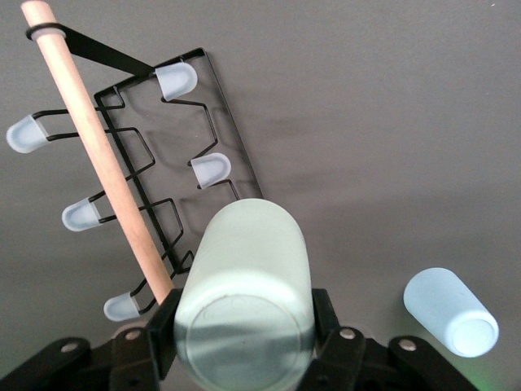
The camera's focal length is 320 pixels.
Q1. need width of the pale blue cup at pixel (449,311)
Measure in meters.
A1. ~0.064m

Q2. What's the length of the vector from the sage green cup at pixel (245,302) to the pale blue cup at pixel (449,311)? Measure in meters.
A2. ~0.309m

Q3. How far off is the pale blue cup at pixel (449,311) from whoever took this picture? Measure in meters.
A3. ~0.332m

